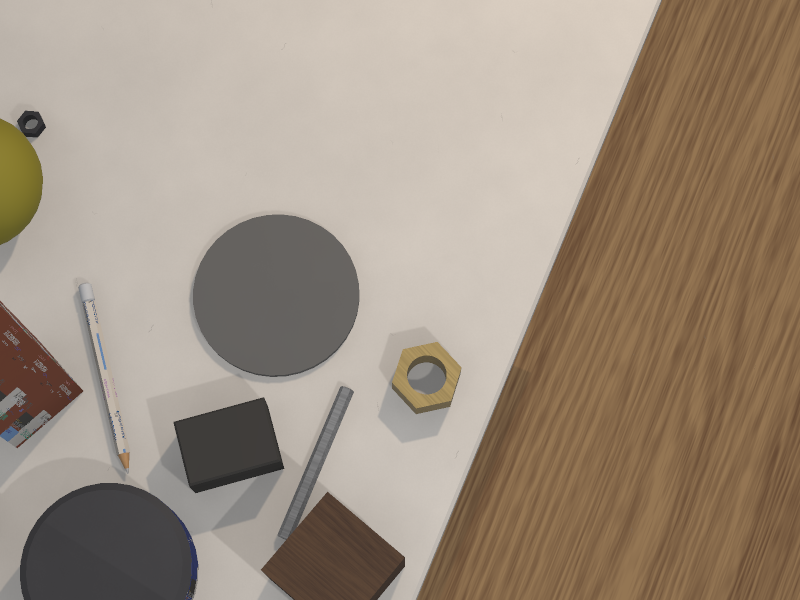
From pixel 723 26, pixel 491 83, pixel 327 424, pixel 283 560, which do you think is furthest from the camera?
pixel 723 26

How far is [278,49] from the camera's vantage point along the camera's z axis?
891mm

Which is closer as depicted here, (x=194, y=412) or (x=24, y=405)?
(x=24, y=405)

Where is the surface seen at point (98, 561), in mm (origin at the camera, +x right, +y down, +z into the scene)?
(-148, 129, 785)

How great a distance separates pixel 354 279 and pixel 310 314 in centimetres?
3.0

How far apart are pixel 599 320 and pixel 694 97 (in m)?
0.26

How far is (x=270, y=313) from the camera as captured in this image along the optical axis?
84.8 cm

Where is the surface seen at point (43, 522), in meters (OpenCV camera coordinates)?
(-0.177, 0.110, 0.790)

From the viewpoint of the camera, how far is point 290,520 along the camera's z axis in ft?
2.68

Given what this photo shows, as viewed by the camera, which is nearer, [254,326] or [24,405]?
[24,405]

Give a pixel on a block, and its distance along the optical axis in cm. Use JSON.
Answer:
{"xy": [228, 445], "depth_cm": 80.6}

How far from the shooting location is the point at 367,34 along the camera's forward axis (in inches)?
35.16

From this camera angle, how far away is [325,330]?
2.775 ft

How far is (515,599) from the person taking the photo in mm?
1534

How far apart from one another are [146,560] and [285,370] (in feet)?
0.41

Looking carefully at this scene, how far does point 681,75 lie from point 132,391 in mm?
978

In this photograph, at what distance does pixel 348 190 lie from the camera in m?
0.87

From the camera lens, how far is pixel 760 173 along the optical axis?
1.64 metres
